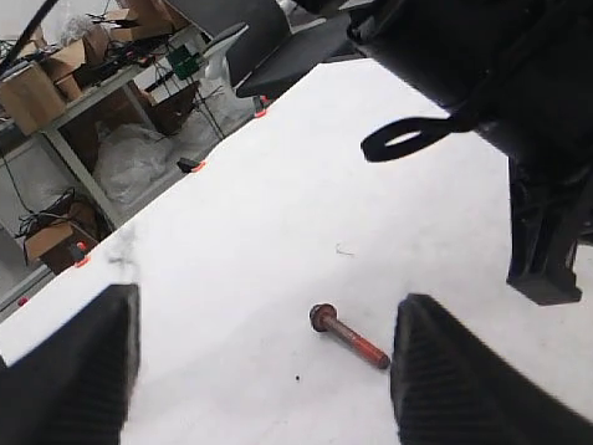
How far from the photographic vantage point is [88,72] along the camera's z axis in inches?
111.37

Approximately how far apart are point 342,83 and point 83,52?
7.655ft

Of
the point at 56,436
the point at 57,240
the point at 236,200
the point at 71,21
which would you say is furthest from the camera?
the point at 71,21

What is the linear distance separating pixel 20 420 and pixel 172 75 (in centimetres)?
357.9

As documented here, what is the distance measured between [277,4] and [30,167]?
1.467m

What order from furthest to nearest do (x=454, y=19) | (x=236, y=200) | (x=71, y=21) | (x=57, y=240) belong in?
(x=71, y=21), (x=57, y=240), (x=236, y=200), (x=454, y=19)

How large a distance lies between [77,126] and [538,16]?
308.8 centimetres

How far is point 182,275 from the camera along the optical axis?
2.058 ft

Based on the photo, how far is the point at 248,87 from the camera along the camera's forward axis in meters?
2.634

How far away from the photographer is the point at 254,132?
0.873 metres

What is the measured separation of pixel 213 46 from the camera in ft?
8.543

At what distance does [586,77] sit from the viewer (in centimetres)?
23.5

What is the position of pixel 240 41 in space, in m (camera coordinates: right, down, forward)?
(-0.252, -0.817, 2.733)

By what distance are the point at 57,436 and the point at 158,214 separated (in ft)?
2.423

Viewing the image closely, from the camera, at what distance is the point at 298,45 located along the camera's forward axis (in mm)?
2695

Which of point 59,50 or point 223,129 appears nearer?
point 59,50

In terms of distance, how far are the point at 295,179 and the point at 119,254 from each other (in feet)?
0.803

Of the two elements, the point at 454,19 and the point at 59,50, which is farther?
the point at 59,50

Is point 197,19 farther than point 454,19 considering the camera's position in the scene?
Yes

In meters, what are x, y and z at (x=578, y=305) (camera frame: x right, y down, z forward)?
(0.154, 0.045, 0.355)

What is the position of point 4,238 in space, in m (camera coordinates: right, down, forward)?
(-1.643, 0.088, 3.437)

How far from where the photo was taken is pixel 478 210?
0.469 metres

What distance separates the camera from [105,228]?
2767 millimetres
